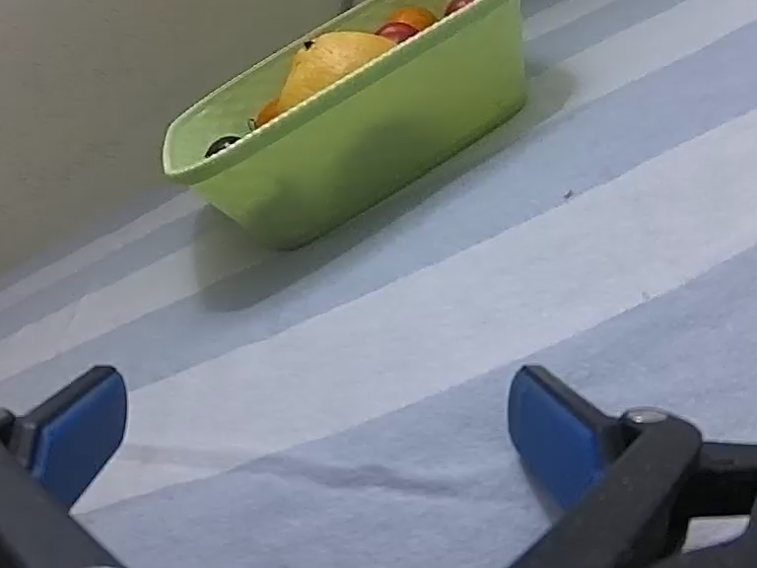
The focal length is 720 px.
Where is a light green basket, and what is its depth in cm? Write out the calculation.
Location: (405, 111)
Edges: (207, 200), (520, 8)
Size in the image = √((520 − 207)² + (200 − 8)²) = 367 px
Physical size ≈ 14.5 cm
Distance from the camera = focal length × physical size ÷ size in the image = 720 × 14.5 ÷ 367 = 28.4 cm
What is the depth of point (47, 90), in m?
0.536
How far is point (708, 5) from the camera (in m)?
0.276
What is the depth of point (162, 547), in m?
0.174
